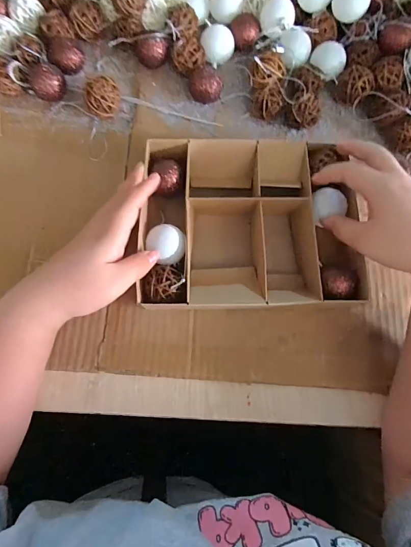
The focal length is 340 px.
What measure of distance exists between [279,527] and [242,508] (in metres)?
0.035

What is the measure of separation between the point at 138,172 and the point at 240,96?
0.571 ft

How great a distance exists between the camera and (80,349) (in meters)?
0.323

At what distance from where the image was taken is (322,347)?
1.109 ft

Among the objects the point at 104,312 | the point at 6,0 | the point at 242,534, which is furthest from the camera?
the point at 6,0

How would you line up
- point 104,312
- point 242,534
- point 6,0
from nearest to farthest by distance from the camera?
point 242,534, point 104,312, point 6,0

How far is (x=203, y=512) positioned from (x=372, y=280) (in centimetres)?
26.6

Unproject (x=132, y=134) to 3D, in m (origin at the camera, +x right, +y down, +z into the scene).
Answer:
(-0.083, -0.156, 0.380)

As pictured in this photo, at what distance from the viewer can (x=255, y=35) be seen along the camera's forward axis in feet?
1.292

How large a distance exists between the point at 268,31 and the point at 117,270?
12.82 inches

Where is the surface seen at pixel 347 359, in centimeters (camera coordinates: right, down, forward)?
(13.4, 8.2, 33.5)

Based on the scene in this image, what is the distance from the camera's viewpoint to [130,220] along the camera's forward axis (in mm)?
287

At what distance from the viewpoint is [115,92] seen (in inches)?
14.09

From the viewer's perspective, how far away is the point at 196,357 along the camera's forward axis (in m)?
0.328

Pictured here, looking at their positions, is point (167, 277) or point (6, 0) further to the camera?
point (6, 0)

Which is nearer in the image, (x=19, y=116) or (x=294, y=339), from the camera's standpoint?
(x=294, y=339)

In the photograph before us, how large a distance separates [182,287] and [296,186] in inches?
6.23

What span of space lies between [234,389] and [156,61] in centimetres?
36.3

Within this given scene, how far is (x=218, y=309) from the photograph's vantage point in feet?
1.100

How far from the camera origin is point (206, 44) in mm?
385

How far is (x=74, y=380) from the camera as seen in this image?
12.39 inches

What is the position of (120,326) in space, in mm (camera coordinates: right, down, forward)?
(-82, 51, 330)

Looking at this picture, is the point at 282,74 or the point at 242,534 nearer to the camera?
the point at 242,534
